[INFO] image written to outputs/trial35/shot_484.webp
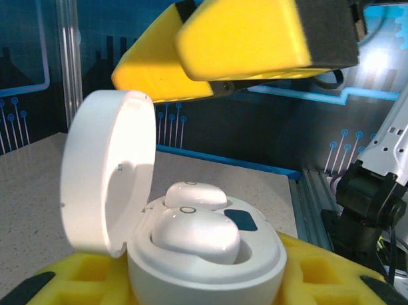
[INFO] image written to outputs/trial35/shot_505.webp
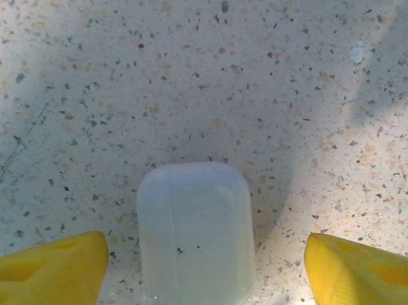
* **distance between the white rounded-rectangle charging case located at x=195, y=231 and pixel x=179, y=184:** 0.019 metres
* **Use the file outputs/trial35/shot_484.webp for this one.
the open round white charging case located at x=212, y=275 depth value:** 0.049 metres
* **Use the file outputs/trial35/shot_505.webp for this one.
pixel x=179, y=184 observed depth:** 0.099 metres
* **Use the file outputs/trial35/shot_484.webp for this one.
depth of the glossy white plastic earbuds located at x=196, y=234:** 0.056 metres
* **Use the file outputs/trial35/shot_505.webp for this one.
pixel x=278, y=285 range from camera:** 0.116 metres
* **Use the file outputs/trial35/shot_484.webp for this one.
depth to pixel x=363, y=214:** 0.383 metres
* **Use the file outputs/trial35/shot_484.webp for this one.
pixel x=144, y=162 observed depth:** 0.094 metres
